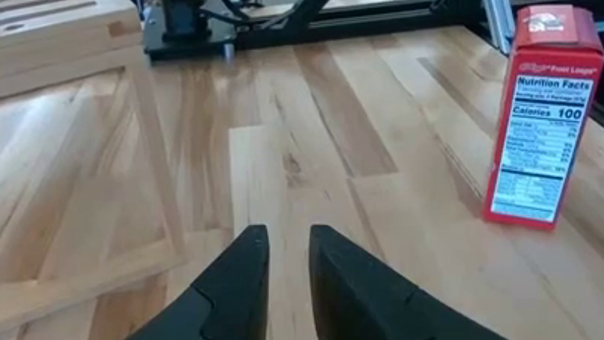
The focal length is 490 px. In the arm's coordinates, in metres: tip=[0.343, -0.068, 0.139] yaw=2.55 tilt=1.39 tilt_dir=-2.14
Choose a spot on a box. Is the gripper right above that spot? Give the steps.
Box: pixel (556, 61)
Going straight down, the gripper lands: below the image
Error right in the image ≈ 0.149 m
Error up in the image ≈ 0.163 m
Image right, in the arm's axes = (cos(yaw), sin(yaw)) = (cos(2.55), sin(2.55)) = (-0.830, 0.558)
Image up, in the arm's axes = (-sin(yaw), cos(yaw)) = (-0.558, -0.830)
Move = error right × image right + error up × image up = 0.149 × (-0.830, 0.558) + 0.163 × (-0.558, -0.830) = (-0.215, -0.052) m
New position = tip + move = (0.343, -0.068) + (-0.215, -0.052) = (0.128, -0.120) m
Length of the move = √((-0.215)² + (-0.052)²) = 0.221 m
Lined up (within 0.02 m)? 0.221 ≥ 0.02, so no
